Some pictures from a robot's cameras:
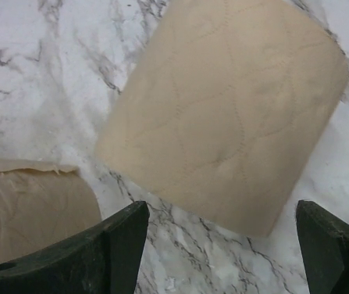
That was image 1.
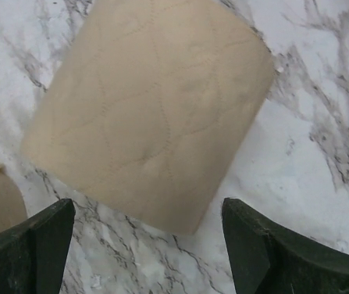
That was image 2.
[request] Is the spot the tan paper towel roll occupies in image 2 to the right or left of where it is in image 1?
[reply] left
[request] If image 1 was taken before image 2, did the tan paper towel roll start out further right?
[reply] yes
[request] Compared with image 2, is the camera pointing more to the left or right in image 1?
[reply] left
